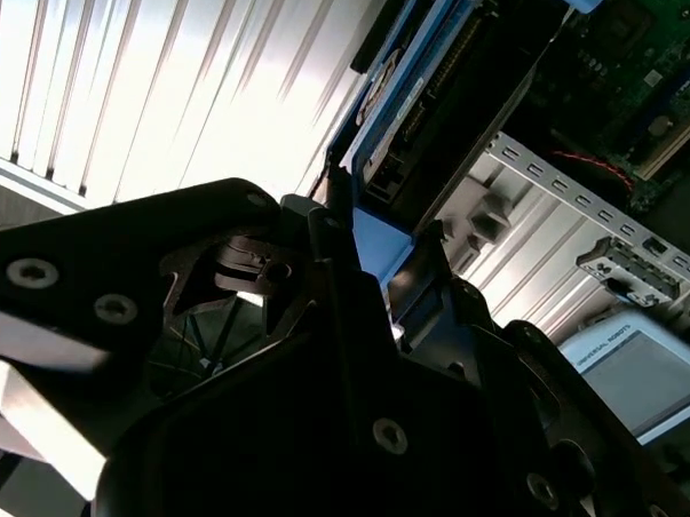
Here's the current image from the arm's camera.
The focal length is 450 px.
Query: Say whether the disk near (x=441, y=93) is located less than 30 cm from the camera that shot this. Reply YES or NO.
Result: YES
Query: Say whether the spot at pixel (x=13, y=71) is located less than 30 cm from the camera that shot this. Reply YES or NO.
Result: NO
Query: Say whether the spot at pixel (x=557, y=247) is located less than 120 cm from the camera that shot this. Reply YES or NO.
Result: YES
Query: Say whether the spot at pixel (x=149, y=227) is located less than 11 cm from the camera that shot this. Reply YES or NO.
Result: YES
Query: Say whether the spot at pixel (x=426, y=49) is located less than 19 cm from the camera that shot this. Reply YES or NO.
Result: YES
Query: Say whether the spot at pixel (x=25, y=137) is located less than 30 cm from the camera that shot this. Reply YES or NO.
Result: NO
